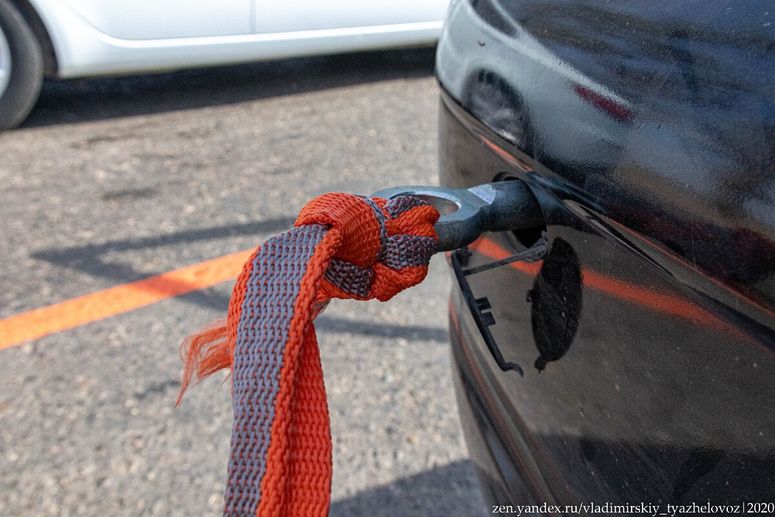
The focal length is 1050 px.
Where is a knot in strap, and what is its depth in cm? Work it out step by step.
Position in the image: (374, 243)
Edge pixels: (295, 224), (434, 249)
Apparent size = sqrt((434 - 295)^2 + (249 - 224)^2) = 141 px
True size ≈ 9.0 cm
Depth = focal length * true size / apparent size = 1050 * 9.0 / 141 = 67.0 cm
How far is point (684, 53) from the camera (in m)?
0.64
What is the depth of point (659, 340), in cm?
65.2
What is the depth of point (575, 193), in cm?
69.2
